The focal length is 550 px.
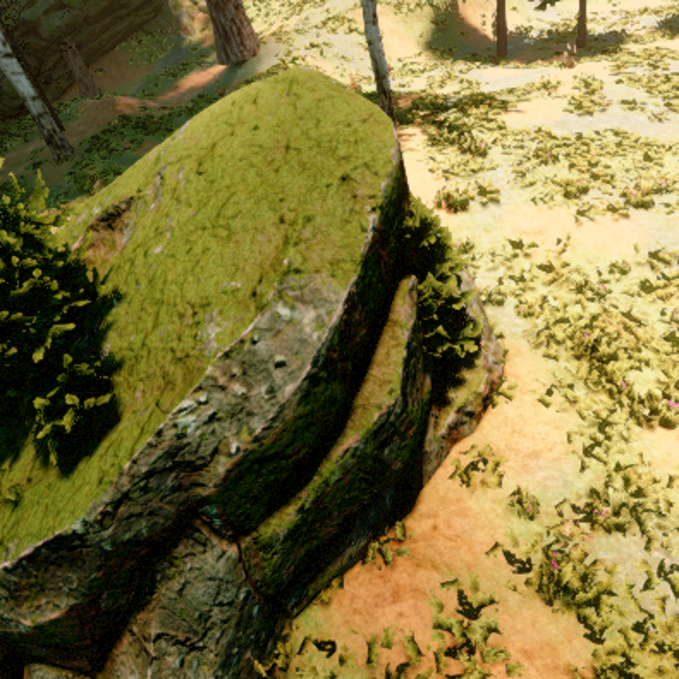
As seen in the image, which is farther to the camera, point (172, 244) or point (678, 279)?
point (678, 279)

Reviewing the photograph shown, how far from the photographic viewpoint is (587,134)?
45.0 feet

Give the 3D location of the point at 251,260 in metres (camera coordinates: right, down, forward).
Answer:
(-0.90, -0.84, 5.68)

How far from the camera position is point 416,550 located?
24.1 feet

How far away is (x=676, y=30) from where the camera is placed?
21825mm

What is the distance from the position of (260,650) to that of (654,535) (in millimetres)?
4975

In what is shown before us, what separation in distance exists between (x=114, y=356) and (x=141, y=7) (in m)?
33.1

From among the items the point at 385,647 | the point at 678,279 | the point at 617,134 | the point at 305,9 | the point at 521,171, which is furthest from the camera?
the point at 305,9

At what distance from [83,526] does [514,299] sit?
8.01m

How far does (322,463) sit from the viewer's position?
6.13m

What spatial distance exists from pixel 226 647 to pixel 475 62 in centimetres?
2281

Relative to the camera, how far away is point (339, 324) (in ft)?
18.1

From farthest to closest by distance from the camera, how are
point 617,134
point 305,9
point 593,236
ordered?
point 305,9 > point 617,134 > point 593,236

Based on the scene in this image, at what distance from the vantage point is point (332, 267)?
18.4 feet

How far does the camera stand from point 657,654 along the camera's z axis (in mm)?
6080

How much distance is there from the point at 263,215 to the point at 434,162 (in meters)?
8.02

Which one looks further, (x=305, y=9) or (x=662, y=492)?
(x=305, y=9)

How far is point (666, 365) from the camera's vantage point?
884cm

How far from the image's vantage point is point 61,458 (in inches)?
233

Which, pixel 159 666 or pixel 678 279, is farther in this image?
pixel 678 279

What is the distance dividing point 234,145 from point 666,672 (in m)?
7.78

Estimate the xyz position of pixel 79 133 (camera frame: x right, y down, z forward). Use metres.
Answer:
(-10.89, -8.75, 22.74)

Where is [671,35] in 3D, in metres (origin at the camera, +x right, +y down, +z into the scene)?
(13.68, -12.59, 21.48)
